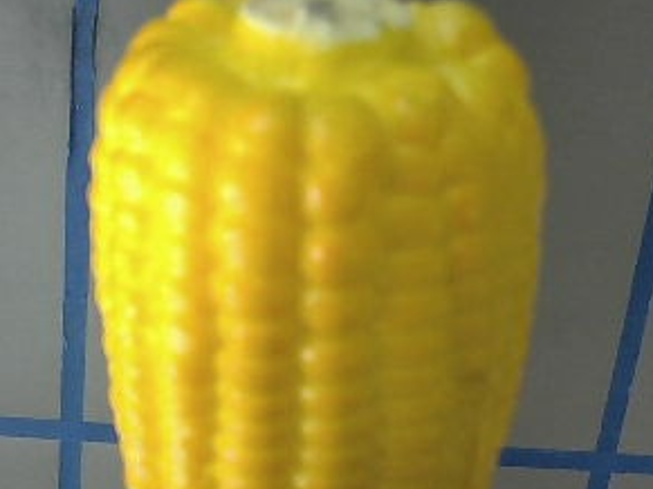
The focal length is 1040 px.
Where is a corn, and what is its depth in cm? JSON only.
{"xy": [315, 198], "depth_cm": 10.3}
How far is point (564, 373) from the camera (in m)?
0.457
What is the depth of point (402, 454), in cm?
11.8
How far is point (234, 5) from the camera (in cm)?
11.6
